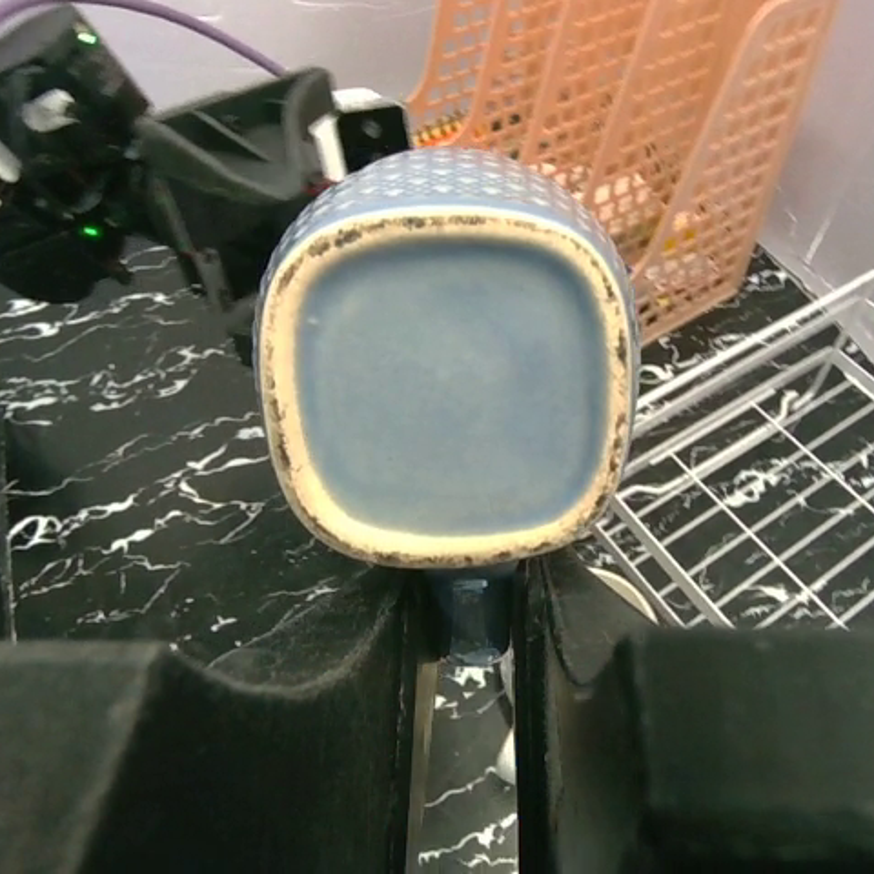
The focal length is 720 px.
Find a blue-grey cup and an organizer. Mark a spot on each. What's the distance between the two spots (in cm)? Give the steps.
Blue-grey cup: pixel (447, 365), depth ≈ 8.8 cm
Organizer: pixel (665, 110), depth ≈ 56.0 cm
Offset in the image plane ≈ 28.1 cm
Depth offset = 56.0 - 8.8 = 47.2 cm
Total distance = √(offset in the image plane² + depth offset²) = √(28.1² + 47.2²) = 54.9 cm
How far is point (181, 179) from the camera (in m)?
0.298
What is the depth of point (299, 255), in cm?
8.3
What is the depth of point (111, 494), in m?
0.543
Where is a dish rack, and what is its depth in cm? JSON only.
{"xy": [847, 492], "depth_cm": 55.1}
